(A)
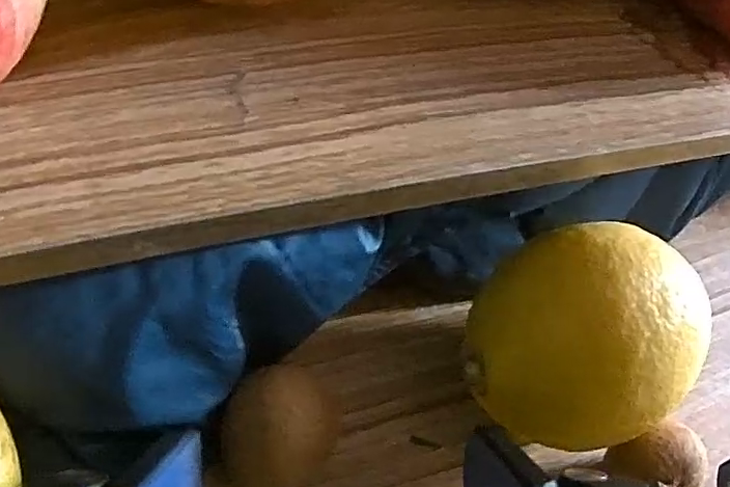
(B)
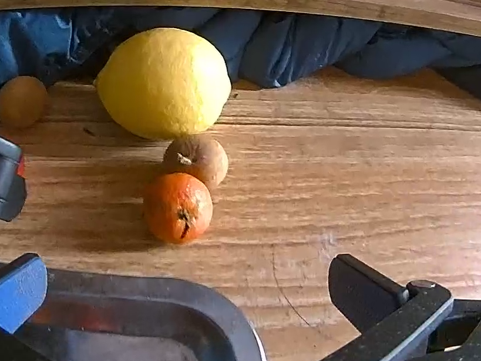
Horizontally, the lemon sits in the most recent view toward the left.
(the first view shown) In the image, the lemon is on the right.
